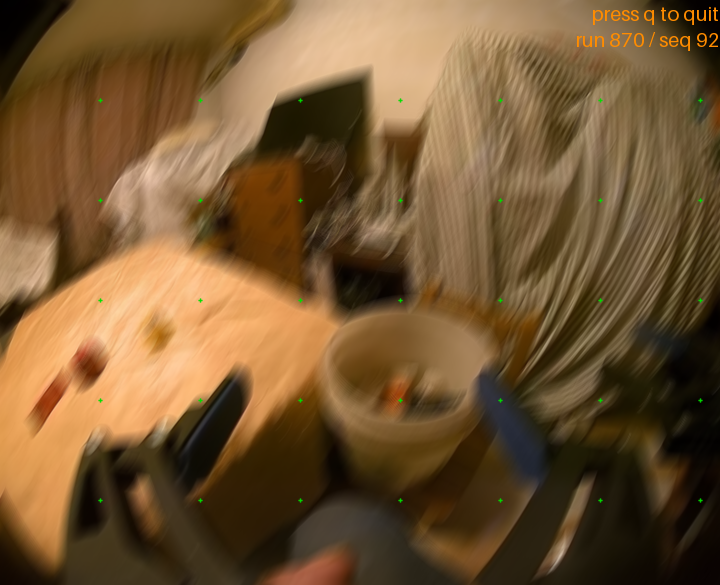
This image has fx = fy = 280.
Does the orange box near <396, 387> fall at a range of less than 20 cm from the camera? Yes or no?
no
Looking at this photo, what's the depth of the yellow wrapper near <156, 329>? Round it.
about 43 cm
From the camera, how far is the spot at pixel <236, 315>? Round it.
about 52 cm
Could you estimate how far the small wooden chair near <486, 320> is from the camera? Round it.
about 52 cm
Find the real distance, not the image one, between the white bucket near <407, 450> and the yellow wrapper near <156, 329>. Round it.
about 50 cm
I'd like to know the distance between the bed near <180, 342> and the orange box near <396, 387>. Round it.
about 43 cm
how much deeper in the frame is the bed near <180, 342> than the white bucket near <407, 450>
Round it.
about 13 cm
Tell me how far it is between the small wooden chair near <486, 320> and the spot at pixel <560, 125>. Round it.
about 68 cm
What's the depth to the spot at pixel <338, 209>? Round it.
about 132 cm
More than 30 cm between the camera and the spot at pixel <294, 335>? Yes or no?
yes
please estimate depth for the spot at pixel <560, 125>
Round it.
about 56 cm
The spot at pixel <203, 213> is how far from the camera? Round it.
about 181 cm
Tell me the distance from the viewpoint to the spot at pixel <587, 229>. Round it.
about 58 cm
